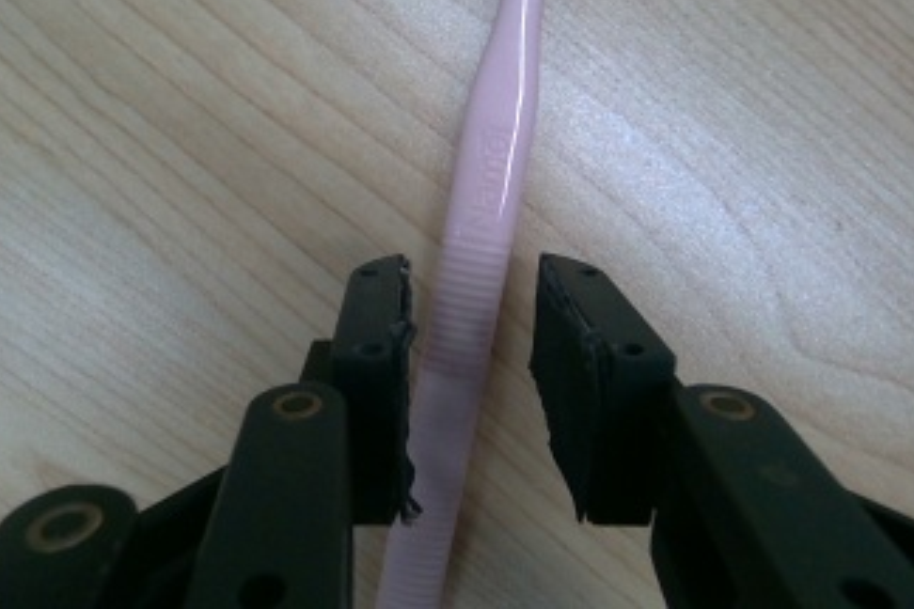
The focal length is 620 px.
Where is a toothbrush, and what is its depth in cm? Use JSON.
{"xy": [500, 111], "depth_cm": 11.7}
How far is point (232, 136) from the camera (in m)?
0.12
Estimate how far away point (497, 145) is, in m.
0.12
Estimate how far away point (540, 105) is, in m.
0.12
